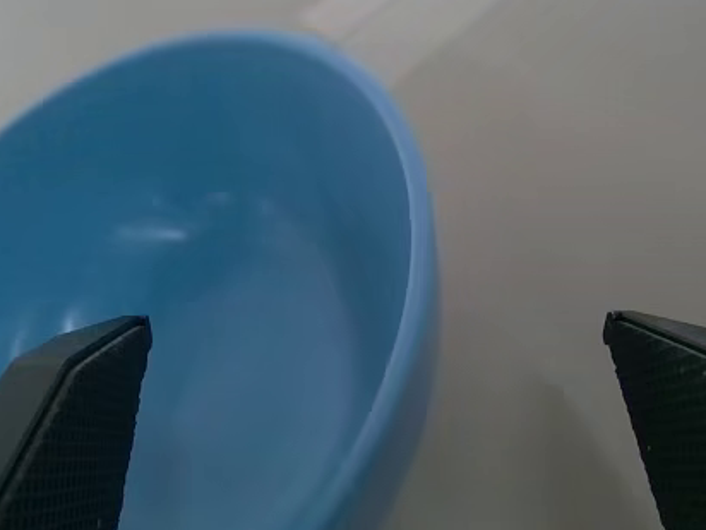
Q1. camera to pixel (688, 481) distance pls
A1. Roughly 8.2 centimetres.

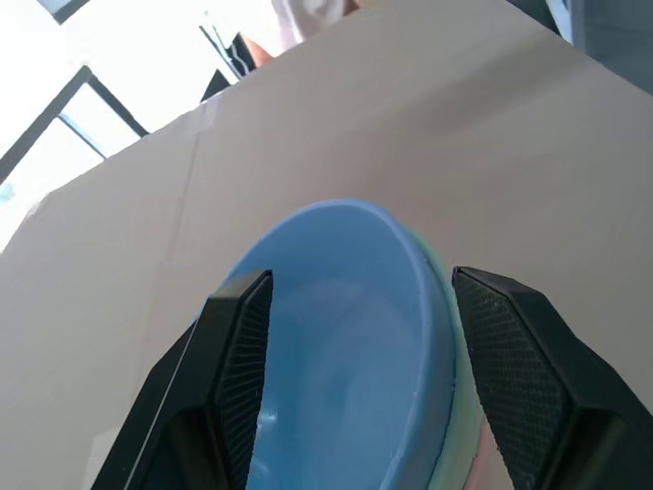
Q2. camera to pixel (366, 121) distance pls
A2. Roughly 37.6 centimetres.

